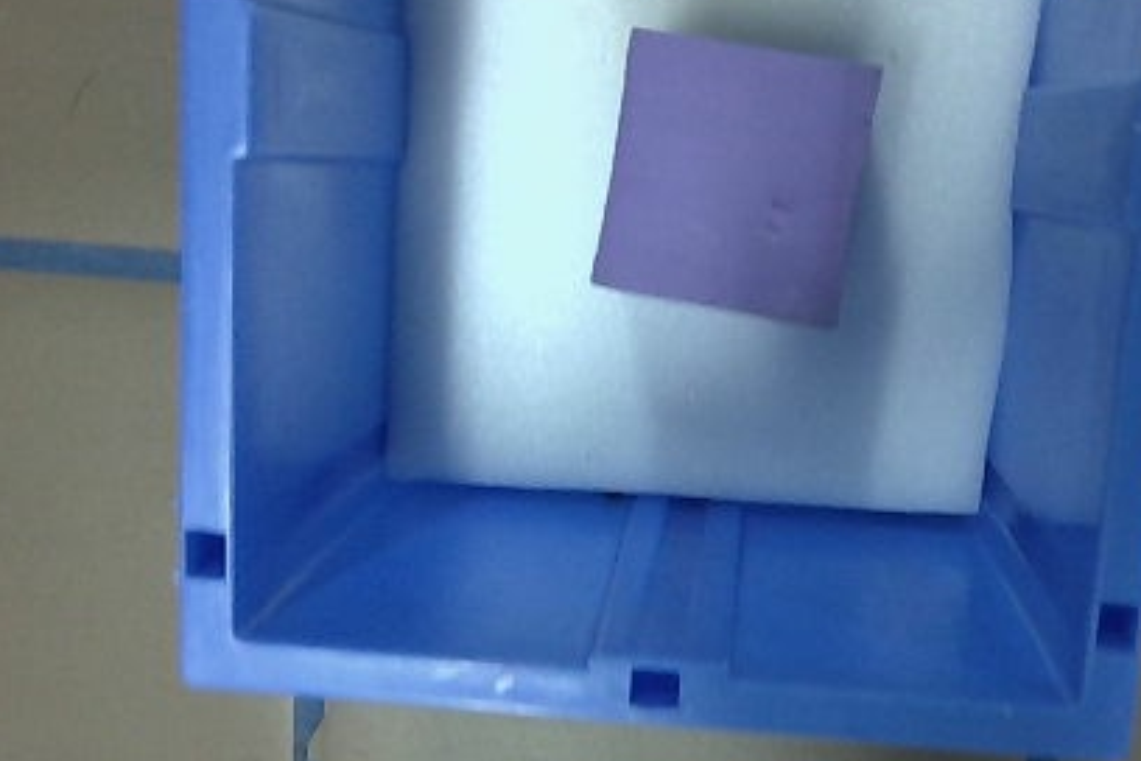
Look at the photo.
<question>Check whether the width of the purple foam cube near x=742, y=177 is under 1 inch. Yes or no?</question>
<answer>no</answer>
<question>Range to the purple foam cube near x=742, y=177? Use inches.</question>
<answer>11.5</answer>
